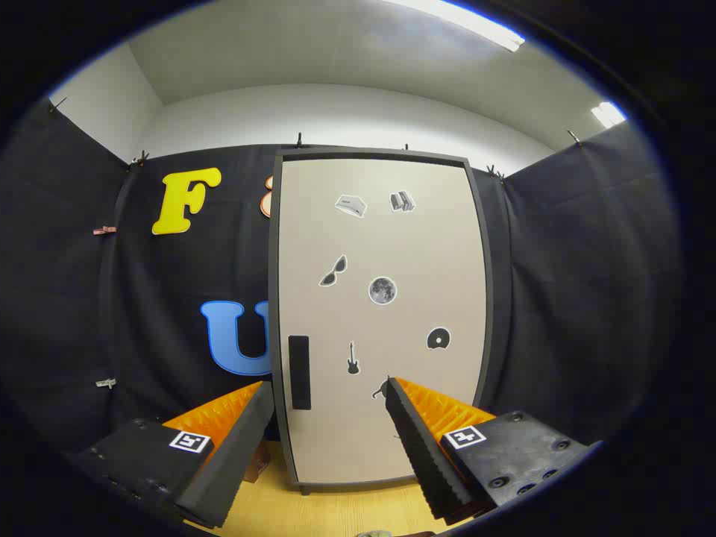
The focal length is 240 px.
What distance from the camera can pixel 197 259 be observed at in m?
0.724

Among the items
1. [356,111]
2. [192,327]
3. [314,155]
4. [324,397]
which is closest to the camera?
[324,397]

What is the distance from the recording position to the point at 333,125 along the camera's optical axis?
0.982 meters

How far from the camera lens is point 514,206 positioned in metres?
1.051

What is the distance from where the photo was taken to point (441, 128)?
1.148 meters

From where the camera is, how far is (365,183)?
407 mm

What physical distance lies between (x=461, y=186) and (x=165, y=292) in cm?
96.5

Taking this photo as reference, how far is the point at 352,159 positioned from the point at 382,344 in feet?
1.226

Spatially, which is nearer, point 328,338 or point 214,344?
point 328,338

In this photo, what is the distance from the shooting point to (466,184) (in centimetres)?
42.3

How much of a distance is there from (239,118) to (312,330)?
1214 millimetres

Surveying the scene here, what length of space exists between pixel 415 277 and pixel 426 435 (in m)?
0.323

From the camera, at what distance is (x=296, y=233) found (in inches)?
15.22

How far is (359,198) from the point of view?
40.1cm

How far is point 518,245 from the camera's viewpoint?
102.7 cm

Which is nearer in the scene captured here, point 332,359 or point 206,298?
point 332,359

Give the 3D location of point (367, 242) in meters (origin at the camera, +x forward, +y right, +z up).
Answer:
(0.389, 0.015, 0.049)

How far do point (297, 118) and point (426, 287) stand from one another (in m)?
1.104

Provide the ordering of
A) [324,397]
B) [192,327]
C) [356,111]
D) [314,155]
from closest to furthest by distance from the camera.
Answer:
[324,397]
[314,155]
[192,327]
[356,111]

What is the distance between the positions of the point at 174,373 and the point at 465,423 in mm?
978

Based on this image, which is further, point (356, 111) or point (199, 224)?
point (356, 111)

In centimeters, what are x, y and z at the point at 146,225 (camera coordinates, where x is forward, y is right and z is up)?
(68.2, -81.9, 21.0)

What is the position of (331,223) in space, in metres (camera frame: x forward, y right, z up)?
(0.391, -0.042, 0.085)
